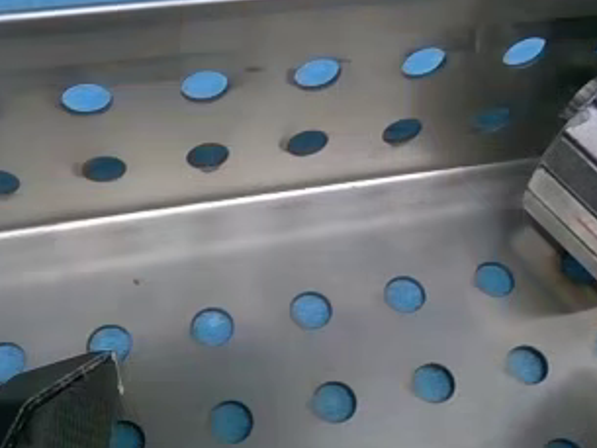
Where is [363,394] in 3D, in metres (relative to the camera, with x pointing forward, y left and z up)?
(0.107, -0.009, -0.024)

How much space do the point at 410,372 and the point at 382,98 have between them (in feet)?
0.129

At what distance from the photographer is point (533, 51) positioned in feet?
0.363

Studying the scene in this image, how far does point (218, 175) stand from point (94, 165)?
18 mm

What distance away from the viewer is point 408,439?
0.342 ft

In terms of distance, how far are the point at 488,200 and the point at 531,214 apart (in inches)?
0.46

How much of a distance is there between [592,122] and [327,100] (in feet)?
0.116

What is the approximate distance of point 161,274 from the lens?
11.4cm

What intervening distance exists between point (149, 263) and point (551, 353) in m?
0.061

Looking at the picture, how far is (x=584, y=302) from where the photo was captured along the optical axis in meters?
0.118

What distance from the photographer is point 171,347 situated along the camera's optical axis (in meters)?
0.108

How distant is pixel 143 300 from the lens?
11.1 cm

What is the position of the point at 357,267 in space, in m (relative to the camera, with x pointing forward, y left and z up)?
(0.118, -0.009, -0.007)

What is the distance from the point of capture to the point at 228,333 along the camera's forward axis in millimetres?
110

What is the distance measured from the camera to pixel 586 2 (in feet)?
0.347

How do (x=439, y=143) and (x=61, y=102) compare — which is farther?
(x=439, y=143)

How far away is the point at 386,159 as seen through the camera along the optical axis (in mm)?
122

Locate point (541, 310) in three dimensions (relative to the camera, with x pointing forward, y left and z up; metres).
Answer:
(0.117, -0.037, -0.013)

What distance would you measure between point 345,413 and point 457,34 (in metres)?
0.054
